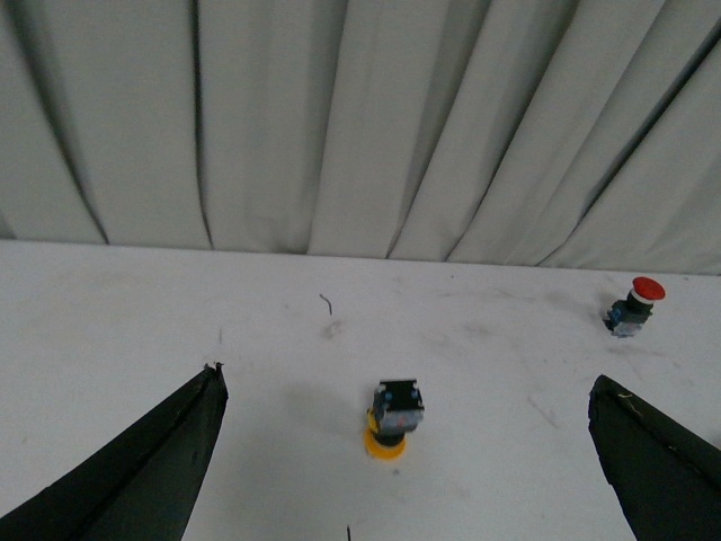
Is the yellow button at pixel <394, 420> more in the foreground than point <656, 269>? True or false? true
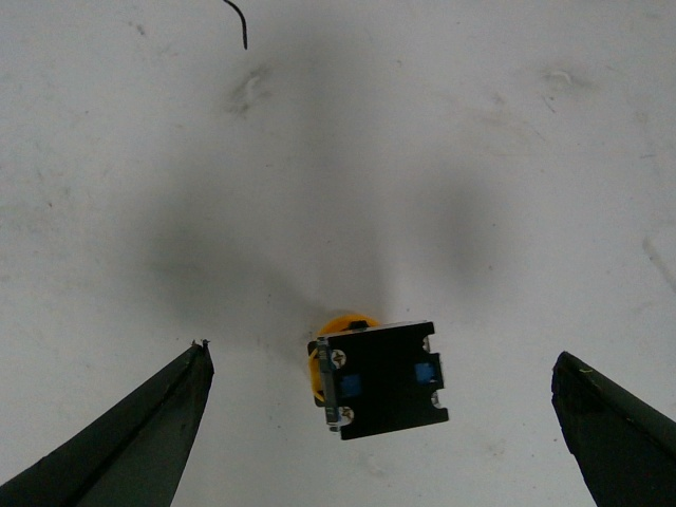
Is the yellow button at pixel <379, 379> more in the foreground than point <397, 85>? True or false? true
